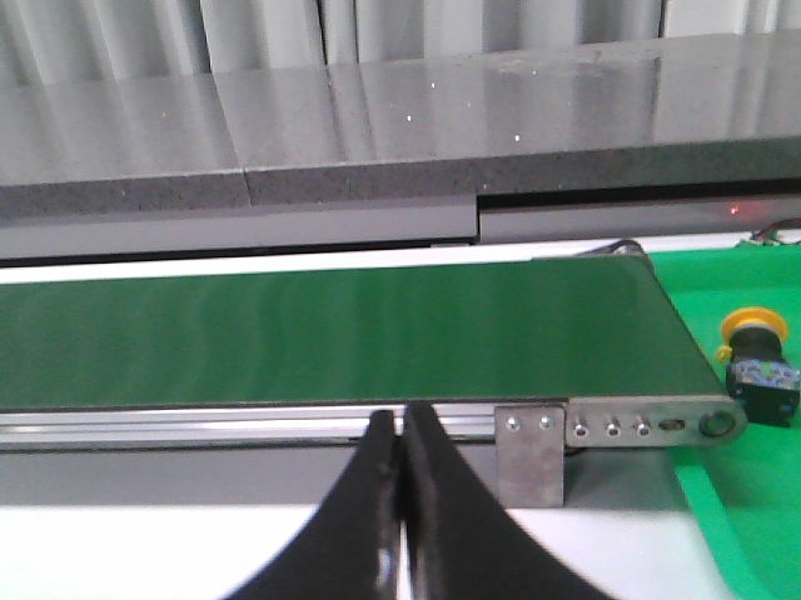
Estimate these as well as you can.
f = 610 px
Question: At which pixel can you see a metal bracket, and how far away, in centimeters?
Answer: (530,451), 29.4 cm

Question: Give a pixel on the green belt, and its distance along the optical axis in centimeters.
Answer: (326,331), 35.8 cm

